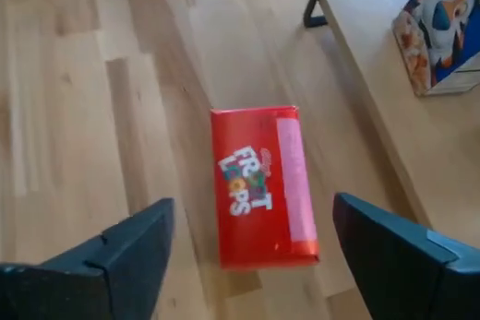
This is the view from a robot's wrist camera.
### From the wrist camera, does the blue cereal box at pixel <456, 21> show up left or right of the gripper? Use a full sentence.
To center on the blue cereal box at pixel <456, 21>, the arm must translate right.

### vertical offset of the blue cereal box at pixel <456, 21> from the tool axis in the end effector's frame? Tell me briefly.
It's 2.7 in up in the gripper's frame.

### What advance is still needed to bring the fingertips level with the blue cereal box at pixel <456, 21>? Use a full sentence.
The along-axis distance from the fingertips to the blue cereal box at pixel <456, 21> works out to 4.4 in.

